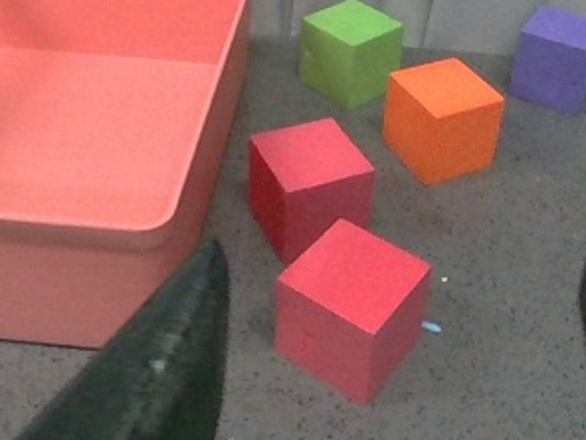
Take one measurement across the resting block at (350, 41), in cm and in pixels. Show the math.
Physical size ≈ 8.3 cm
Opposite edges: (323, 94), (370, 6)
Size in pixels = √((370 − 323)² + (94 − 6)²) = 100 px
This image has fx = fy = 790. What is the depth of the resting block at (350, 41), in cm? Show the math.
Distance from the camera = focal length × physical size ÷ size in pixels = 790 × 8.3 ÷ 100 = 65.6 cm
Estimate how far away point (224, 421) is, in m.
0.401
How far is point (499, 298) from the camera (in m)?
0.481
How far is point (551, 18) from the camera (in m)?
0.662
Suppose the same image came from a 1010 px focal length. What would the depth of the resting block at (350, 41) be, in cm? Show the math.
Distance from the camera = focal length × physical size ÷ size in pixels = 1010 × 8.3 ÷ 100 = 83.8 cm
